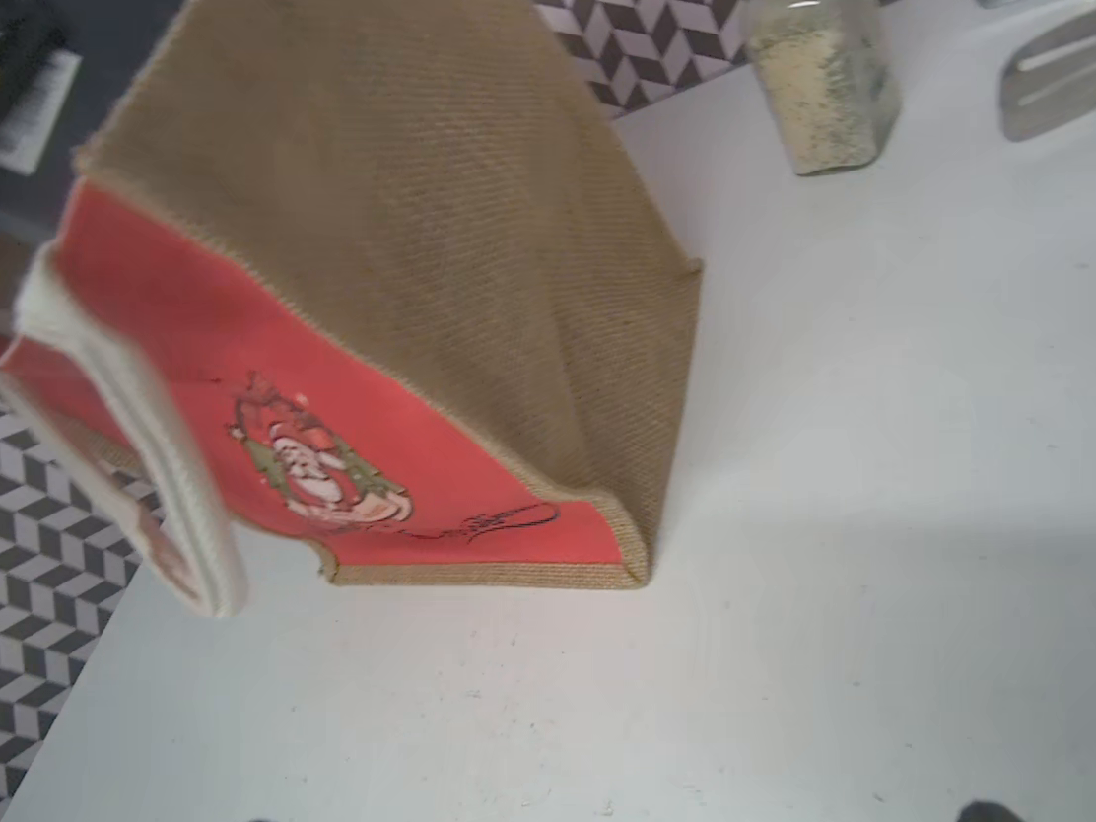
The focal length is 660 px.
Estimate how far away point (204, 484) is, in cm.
20.7
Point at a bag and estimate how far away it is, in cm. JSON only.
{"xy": [362, 293], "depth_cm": 19.5}
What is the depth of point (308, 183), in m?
0.185
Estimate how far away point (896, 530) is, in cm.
24.6
